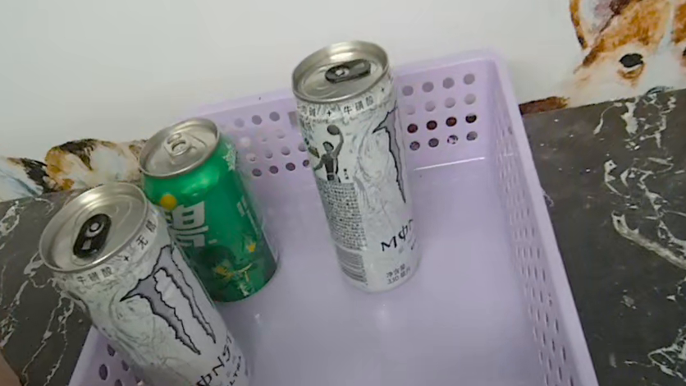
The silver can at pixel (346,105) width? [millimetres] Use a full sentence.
The silver can at pixel (346,105) is roughly 52 millimetres across.
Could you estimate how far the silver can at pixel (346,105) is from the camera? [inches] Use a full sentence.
The distance from the camera to the silver can at pixel (346,105) is 11.2 inches.
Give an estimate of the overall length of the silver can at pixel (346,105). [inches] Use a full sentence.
Measured end to end, the silver can at pixel (346,105) is approximately 5.9 inches.
